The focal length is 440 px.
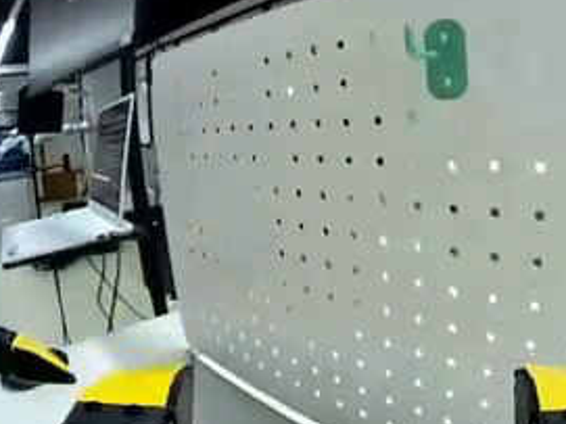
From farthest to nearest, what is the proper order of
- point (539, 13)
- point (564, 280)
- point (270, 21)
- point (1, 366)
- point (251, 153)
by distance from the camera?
point (251, 153)
point (270, 21)
point (1, 366)
point (564, 280)
point (539, 13)

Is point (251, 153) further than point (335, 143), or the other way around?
point (251, 153)

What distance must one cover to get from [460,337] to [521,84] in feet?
0.509

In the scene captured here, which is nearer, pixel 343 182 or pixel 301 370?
pixel 343 182

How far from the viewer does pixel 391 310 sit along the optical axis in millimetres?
289

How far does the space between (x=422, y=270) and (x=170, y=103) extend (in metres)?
0.332

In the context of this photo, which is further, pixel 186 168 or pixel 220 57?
pixel 186 168

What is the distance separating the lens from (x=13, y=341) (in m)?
0.245

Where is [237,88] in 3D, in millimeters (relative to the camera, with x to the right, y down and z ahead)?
(-41, -104, 368)

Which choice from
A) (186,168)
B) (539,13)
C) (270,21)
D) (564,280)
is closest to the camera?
(539,13)

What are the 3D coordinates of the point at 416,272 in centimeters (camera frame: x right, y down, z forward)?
(8.3, 3.9, 26.6)

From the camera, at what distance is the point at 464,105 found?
219mm

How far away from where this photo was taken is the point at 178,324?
0.644 m

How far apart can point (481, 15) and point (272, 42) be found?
0.171 meters

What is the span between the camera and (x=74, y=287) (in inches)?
108.95

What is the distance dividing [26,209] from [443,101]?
4.370 m

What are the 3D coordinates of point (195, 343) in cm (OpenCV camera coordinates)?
(-11.4, 16.8, 54.0)

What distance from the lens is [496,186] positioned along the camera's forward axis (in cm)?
21.5

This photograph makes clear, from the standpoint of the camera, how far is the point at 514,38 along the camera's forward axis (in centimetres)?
18.8

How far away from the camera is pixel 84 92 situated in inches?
182.85

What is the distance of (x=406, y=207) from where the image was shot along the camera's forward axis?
0.263 meters

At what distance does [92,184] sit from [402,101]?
92.8 cm
